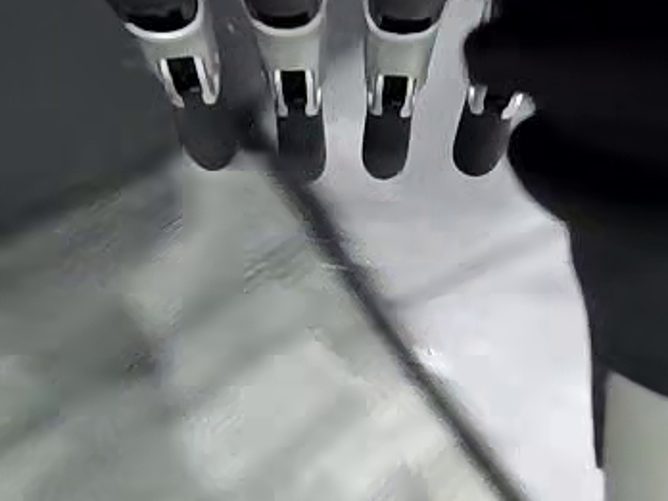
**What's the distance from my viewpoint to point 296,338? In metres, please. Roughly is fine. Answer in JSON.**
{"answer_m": 0.65}

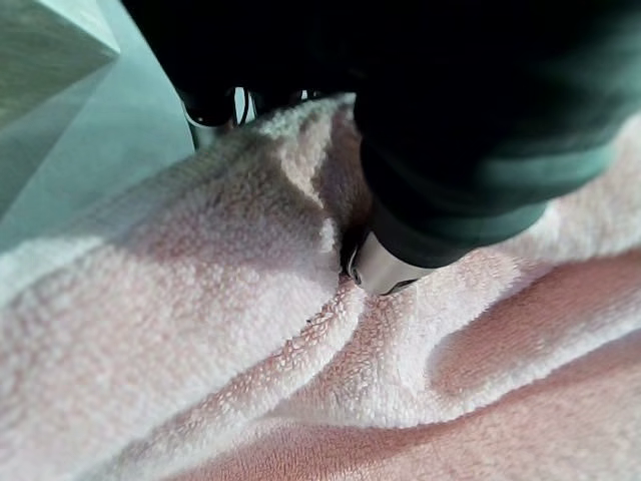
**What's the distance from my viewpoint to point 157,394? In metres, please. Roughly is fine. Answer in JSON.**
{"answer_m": 0.10}

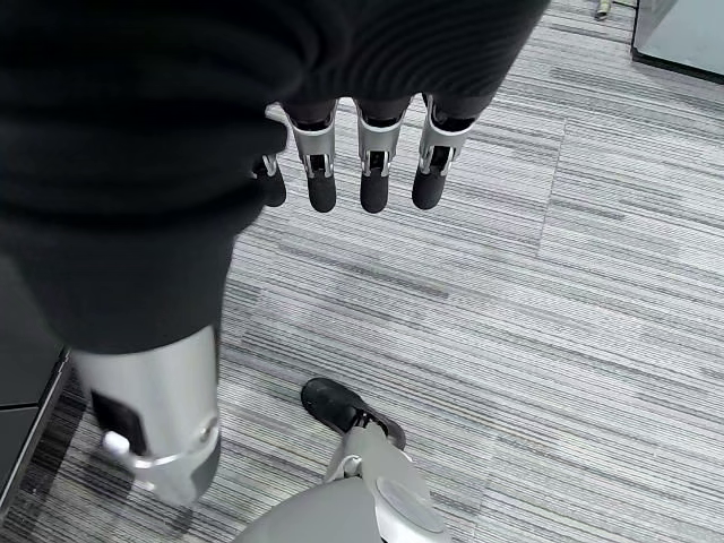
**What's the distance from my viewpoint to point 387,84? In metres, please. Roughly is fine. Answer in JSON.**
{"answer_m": 0.07}

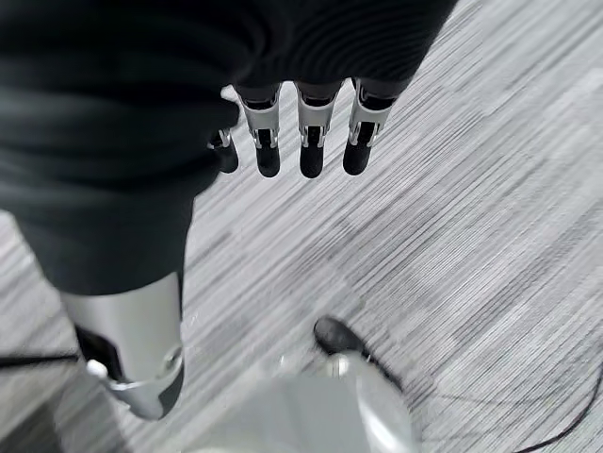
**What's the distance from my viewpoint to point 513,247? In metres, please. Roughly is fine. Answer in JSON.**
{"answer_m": 0.58}

